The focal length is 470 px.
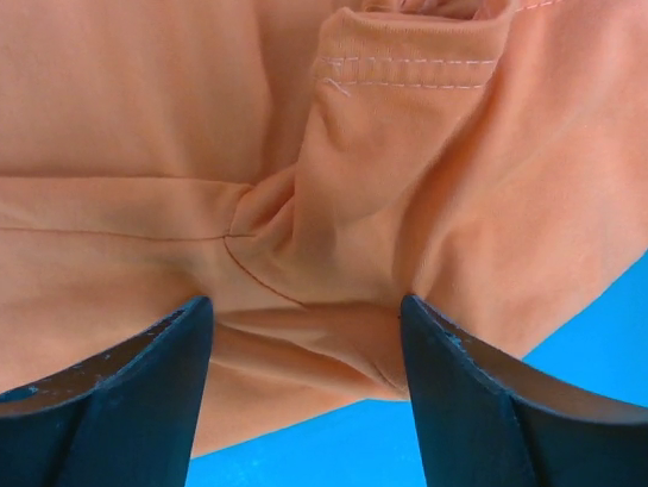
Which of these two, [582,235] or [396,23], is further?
[582,235]

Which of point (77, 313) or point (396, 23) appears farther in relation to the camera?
point (77, 313)

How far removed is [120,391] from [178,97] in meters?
0.08

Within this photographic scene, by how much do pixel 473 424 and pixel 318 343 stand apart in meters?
0.07

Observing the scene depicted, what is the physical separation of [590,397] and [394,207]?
0.242ft

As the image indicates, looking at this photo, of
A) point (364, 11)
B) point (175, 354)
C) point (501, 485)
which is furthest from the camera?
point (364, 11)

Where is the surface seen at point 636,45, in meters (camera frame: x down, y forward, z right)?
(-0.057, 0.133, 0.090)

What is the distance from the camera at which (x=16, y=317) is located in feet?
0.45

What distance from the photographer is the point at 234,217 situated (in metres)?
0.14

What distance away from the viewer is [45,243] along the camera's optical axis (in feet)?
0.43

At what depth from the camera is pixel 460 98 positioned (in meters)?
0.12

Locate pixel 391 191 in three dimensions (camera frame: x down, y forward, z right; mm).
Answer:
(-14, 129, 19)

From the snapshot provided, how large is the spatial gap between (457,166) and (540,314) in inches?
2.59

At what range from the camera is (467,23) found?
11.4 cm

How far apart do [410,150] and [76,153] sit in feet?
0.30

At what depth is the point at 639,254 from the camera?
0.17 m

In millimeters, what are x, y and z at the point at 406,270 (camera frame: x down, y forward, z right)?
(8, 142, 25)

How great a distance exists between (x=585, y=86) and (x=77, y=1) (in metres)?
0.14

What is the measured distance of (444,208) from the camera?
0.13 metres

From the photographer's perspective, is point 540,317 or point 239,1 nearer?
point 239,1

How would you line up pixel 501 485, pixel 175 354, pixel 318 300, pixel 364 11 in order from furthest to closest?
pixel 318 300 > pixel 364 11 > pixel 175 354 > pixel 501 485

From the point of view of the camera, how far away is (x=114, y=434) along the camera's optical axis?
74 millimetres

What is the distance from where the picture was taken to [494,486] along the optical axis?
0.07m
